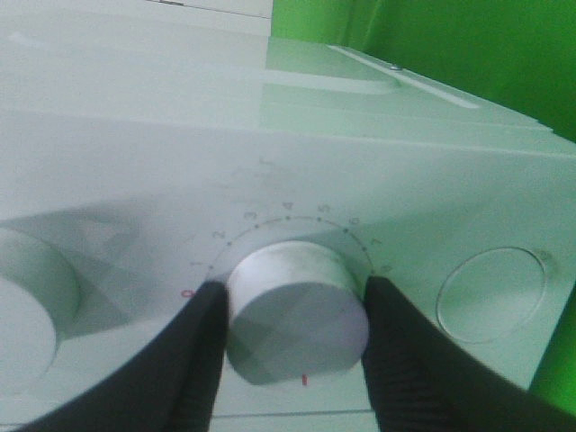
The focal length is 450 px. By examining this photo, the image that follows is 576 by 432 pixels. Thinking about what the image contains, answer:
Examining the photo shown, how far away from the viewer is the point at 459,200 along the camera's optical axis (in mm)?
119

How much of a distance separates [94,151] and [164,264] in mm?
33

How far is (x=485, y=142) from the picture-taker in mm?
120

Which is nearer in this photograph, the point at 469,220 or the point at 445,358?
the point at 445,358

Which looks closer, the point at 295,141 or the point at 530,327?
the point at 295,141

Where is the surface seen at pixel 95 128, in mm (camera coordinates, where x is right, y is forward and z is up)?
(-42, 99, 16)

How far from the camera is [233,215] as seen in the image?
112 mm

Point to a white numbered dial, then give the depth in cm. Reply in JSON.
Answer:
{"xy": [297, 315], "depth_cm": 10.8}

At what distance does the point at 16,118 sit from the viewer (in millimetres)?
95

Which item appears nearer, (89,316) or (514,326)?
(89,316)

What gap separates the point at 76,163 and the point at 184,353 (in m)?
0.05

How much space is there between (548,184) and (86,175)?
116mm

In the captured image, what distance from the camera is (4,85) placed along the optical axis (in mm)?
108

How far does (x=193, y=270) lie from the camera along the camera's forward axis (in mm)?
117

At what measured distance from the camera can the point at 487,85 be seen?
0.21 m

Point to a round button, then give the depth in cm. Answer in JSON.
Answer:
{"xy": [490, 292], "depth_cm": 13.4}

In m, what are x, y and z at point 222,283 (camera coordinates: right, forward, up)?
(-0.017, 0.116, -0.021)

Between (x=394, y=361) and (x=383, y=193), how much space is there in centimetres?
4.0

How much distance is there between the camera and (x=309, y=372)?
115mm
